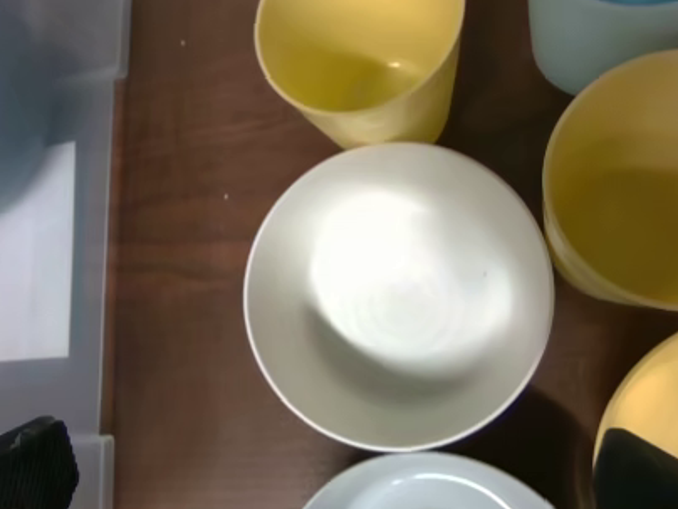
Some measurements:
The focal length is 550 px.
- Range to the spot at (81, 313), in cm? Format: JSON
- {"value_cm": 29.2}
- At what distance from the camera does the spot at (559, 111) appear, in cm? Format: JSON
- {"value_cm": 25.2}
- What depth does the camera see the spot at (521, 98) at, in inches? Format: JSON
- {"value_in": 10.1}
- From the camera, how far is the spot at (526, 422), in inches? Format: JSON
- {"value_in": 9.0}
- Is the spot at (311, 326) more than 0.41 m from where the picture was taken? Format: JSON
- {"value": false}
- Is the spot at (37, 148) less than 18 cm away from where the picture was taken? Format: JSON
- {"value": false}
